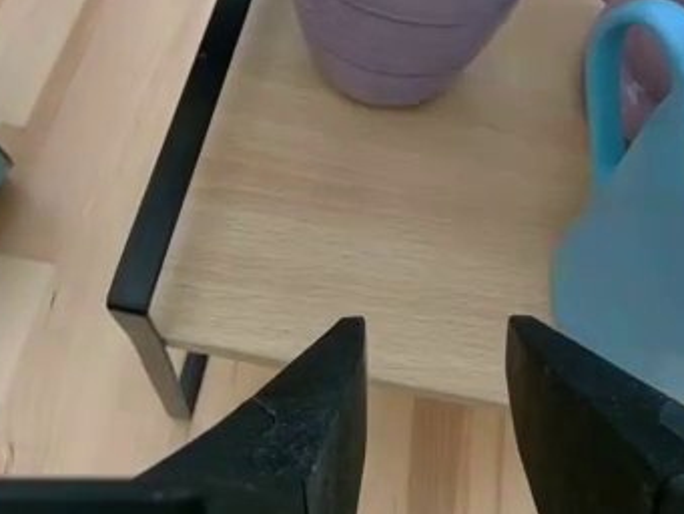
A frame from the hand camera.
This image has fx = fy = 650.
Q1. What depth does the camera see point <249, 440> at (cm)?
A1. approximately 6.6 cm

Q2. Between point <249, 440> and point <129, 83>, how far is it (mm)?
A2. approximately 384 mm

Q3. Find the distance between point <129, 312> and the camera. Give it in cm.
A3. approximately 17.6 cm

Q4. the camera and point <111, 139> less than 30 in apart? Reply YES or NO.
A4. YES

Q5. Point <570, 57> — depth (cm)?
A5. approximately 27.1 cm

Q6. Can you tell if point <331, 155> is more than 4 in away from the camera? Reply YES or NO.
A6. YES

